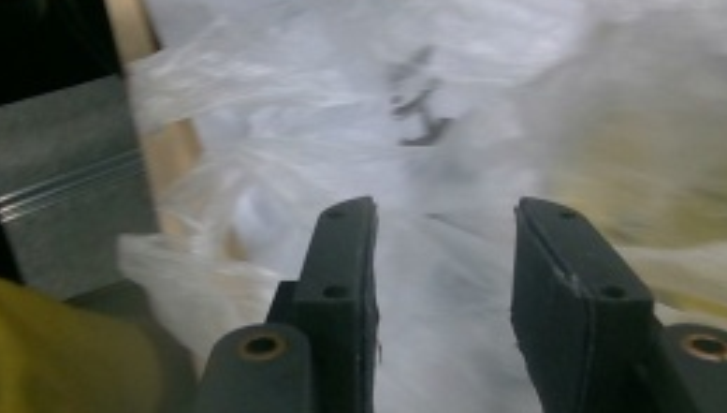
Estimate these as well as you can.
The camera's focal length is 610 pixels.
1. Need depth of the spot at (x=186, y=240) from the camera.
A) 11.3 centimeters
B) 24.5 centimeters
B
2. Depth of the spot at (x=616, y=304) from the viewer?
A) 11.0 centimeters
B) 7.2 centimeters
B
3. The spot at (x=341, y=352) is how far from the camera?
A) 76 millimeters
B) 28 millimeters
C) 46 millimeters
A
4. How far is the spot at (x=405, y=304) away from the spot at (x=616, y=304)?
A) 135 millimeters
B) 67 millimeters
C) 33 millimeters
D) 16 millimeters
A
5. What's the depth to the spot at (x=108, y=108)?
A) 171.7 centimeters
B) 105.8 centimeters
A
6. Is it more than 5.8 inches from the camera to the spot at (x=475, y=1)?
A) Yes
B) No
A
